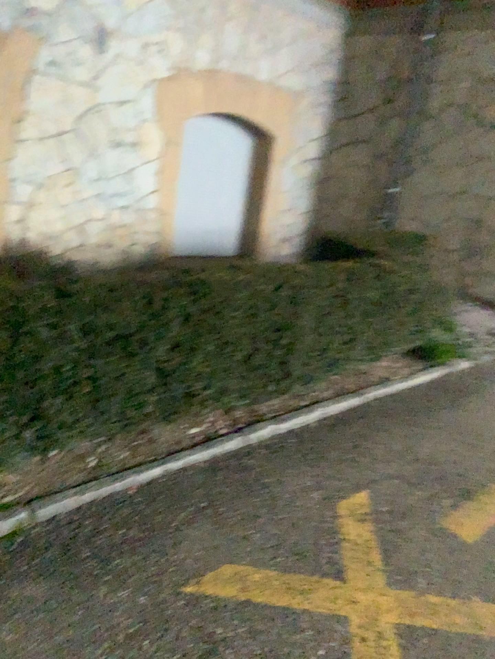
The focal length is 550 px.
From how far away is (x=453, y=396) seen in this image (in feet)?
11.9

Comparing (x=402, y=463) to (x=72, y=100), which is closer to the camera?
(x=402, y=463)

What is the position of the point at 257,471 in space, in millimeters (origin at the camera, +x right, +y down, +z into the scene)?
(51, 681, 2490)

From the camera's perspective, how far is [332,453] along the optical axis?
2.74 meters

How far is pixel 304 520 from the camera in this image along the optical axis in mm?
2219

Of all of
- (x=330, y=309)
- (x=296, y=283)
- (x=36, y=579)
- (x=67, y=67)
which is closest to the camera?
(x=36, y=579)

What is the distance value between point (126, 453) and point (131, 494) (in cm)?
26

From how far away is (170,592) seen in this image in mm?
1778

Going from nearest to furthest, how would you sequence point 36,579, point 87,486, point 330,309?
point 36,579
point 87,486
point 330,309

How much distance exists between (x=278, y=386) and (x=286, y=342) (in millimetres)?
227

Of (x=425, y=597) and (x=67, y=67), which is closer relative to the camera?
(x=425, y=597)

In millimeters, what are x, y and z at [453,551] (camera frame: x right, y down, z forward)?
(819, 905, 2156)

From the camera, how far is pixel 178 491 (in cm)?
226

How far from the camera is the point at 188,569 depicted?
1.88 m

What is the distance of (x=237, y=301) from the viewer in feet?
8.21

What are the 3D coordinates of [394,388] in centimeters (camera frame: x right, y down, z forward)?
(97, 43, 356)

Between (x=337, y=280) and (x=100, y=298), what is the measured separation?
4.45 feet

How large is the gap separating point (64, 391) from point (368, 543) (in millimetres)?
1309

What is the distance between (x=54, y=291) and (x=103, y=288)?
19cm

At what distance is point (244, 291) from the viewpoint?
8.34 ft

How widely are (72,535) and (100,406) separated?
47 cm

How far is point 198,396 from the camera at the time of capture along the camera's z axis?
2.43 meters
